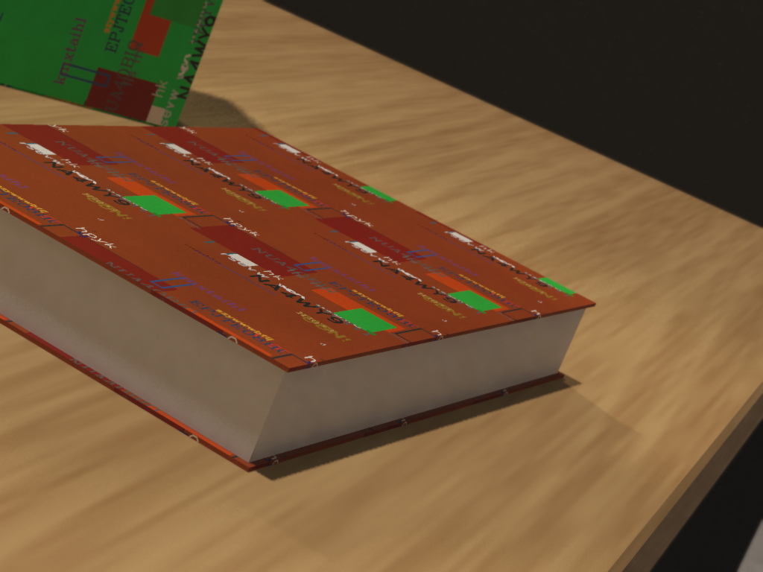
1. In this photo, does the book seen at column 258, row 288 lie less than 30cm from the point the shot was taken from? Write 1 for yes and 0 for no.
0
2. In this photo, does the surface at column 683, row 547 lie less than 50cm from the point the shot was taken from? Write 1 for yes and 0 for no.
0
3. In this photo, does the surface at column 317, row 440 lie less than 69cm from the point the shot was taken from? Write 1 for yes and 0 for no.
1
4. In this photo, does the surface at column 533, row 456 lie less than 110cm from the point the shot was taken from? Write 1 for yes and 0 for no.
1
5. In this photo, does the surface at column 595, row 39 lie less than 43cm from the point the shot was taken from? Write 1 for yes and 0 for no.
0
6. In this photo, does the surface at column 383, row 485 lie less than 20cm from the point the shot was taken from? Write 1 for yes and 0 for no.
0
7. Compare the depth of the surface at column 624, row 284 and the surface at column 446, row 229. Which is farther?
the surface at column 624, row 284
